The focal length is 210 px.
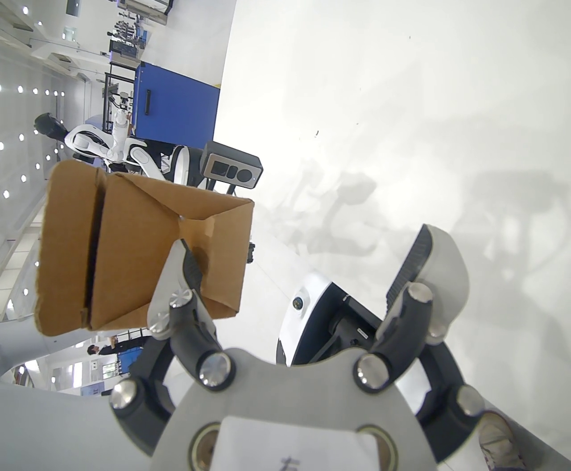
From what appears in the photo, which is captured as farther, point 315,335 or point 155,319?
point 315,335

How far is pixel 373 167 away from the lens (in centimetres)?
28.1

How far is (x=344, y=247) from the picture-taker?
31.2 centimetres

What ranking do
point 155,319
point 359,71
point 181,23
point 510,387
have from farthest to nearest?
point 181,23 > point 359,71 > point 510,387 > point 155,319

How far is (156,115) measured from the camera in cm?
122.4

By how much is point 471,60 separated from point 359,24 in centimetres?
17.8

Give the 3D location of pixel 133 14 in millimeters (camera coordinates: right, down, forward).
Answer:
(-3597, -4667, 4276)

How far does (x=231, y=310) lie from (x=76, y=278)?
0.286ft

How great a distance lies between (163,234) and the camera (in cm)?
12.6

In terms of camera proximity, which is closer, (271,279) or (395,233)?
(395,233)

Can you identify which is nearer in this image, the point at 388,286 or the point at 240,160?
the point at 240,160

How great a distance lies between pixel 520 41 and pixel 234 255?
0.305 metres

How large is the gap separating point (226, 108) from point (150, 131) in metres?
0.942

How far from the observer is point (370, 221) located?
0.927 ft

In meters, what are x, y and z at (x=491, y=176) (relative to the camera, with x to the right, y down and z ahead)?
(0.181, -0.043, 0.193)

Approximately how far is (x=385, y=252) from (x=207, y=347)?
0.247 meters

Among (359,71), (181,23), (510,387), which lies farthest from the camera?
(181,23)

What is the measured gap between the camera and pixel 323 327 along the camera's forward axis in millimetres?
823

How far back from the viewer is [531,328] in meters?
0.169

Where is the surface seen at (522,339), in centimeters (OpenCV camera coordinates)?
(19.6, 10.0, 17.3)

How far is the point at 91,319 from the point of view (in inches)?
3.91

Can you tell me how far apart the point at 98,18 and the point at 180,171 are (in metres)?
5.076

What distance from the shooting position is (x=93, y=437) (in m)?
0.247
